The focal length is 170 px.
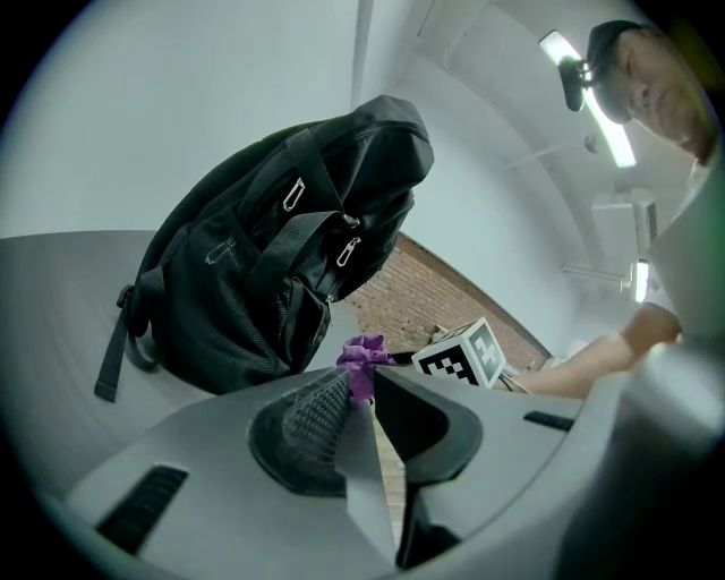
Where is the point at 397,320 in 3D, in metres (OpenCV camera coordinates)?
(0.418, 0.437, 2.014)

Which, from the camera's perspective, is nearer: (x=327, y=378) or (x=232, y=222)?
(x=327, y=378)

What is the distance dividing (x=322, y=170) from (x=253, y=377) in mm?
249

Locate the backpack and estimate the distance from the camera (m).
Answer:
(272,262), 0.108 m

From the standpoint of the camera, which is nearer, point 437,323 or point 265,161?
point 265,161

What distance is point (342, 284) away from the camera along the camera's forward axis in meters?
0.265

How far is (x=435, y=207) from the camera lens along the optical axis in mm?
1650

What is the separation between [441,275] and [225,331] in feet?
6.954

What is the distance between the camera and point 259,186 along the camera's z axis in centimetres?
13.2

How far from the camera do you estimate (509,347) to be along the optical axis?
92.29 inches

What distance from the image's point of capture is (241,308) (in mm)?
157

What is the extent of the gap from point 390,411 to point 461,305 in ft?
7.778

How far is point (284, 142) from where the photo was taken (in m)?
0.140

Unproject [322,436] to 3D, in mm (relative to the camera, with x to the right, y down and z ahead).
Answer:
(-22, 84, 74)

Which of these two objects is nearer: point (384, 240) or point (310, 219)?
point (310, 219)

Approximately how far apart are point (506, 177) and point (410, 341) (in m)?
2.520

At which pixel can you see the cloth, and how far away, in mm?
[364,354], 273 mm

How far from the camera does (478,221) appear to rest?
171.8 cm

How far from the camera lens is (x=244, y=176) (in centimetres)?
14.9
